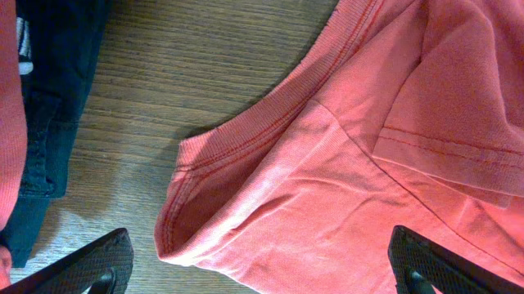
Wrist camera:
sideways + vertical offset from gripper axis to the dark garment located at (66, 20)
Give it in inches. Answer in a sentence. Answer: To line the gripper up with the dark garment located at (66, 20) in its own frame, it should move 3.2 in to the left and 2.8 in up.
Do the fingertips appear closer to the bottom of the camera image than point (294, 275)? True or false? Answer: False.
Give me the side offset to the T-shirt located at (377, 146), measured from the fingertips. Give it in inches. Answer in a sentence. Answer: The lateral shift required before the jaws line up with the T-shirt located at (377, 146) is 2.8 in to the right.
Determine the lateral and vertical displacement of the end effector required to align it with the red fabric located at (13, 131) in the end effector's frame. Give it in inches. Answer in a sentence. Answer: The alignment correction needed for the red fabric located at (13, 131) in the gripper's own frame is 3.7 in to the left and 1.3 in up.
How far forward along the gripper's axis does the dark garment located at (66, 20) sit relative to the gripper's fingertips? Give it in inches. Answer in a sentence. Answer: The remaining forward travel before the fingers are even with the dark garment located at (66, 20) is 2.1 in.
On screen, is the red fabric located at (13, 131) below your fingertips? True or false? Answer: False.
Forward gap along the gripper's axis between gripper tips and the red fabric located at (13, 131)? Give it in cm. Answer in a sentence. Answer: Depth-wise, along the approach, the red fabric located at (13, 131) lies in front of the fingers by 2.1 cm.
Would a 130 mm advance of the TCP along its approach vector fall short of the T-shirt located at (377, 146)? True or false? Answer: false
